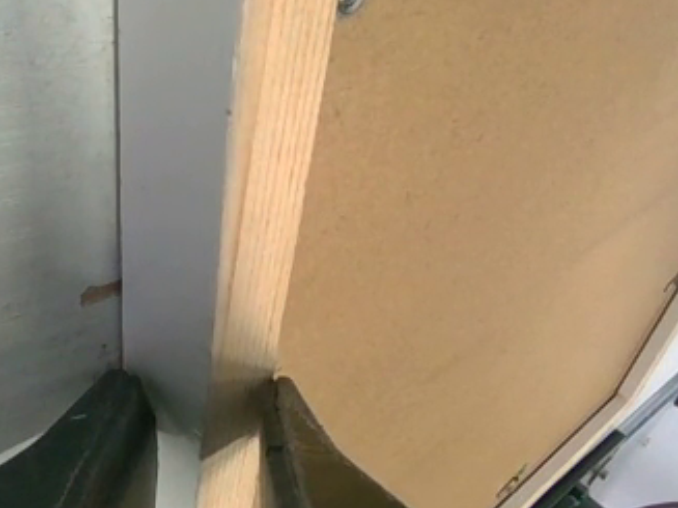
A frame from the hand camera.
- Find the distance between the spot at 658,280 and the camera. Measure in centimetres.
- 41.3 centimetres.
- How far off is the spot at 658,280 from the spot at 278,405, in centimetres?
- 32.4 centimetres.
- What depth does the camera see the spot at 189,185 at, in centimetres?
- 11.0 centimetres.
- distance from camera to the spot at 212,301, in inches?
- 4.6 inches.
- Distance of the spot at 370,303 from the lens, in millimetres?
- 188 millimetres.
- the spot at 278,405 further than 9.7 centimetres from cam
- Yes.
